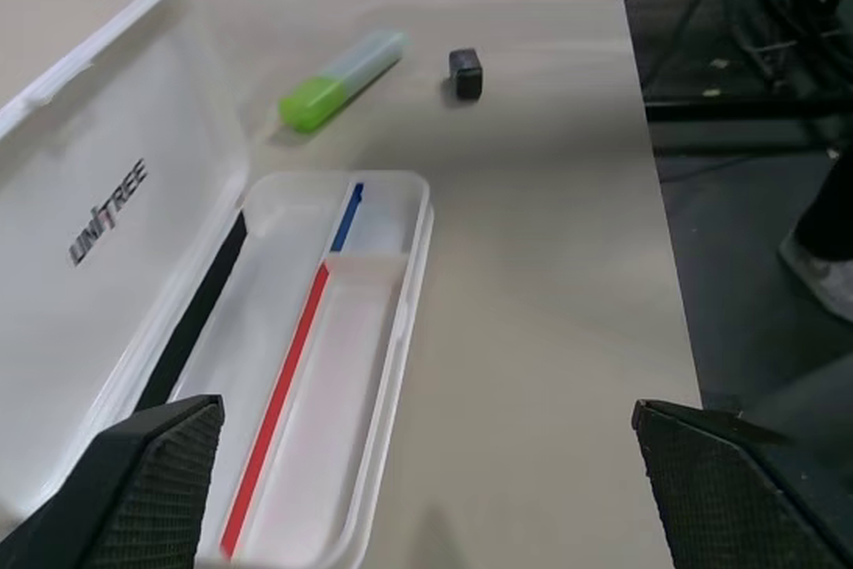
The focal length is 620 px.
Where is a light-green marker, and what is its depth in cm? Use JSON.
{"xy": [340, 77], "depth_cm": 34.0}
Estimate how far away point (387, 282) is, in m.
0.24
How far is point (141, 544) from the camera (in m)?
0.07
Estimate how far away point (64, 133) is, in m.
0.17
